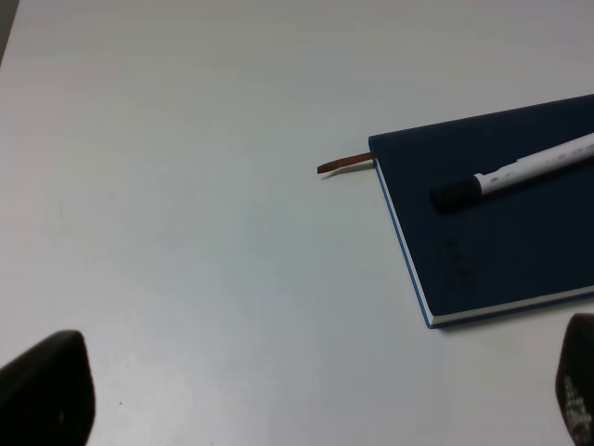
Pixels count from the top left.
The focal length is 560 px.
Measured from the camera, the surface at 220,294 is three hundred eighty-four millimetres away.
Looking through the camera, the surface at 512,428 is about one hundred sixteen millimetres away.
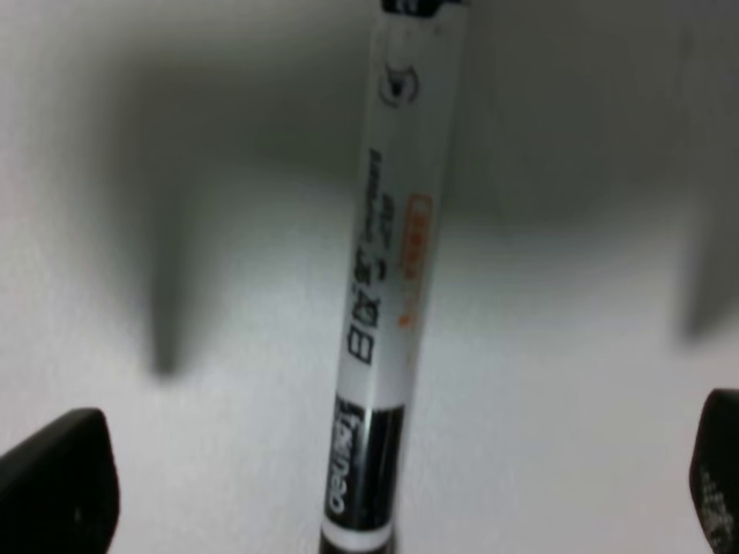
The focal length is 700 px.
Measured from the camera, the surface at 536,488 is one hundred fifty-seven millimetres away.
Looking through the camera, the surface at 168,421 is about one hundred forty-eight millimetres away.
